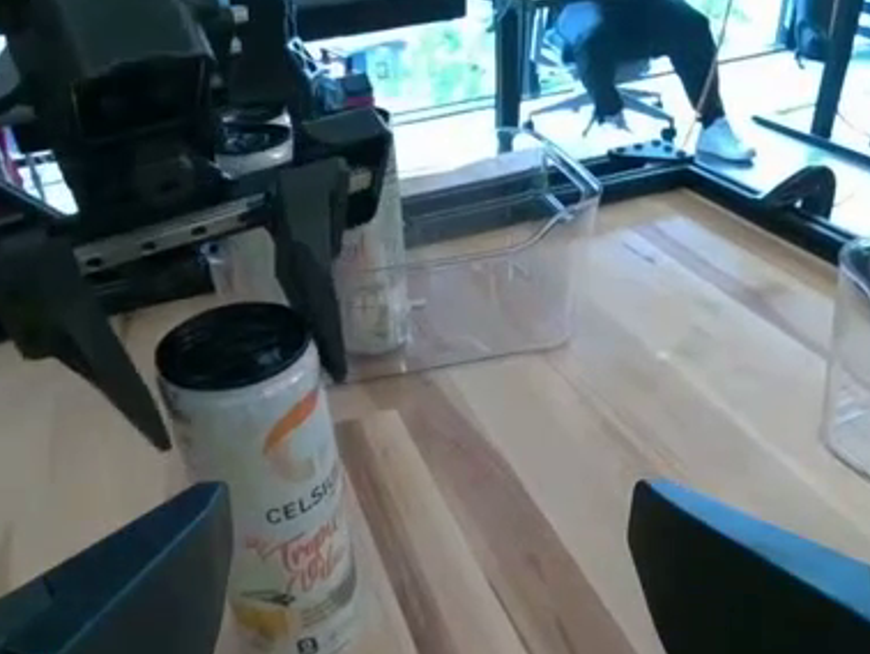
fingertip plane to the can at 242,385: 12.8 cm
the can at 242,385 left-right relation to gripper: left
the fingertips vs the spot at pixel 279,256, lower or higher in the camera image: lower
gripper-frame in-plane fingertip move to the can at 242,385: left 5.2 cm / down 2.9 cm
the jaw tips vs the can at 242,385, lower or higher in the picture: lower
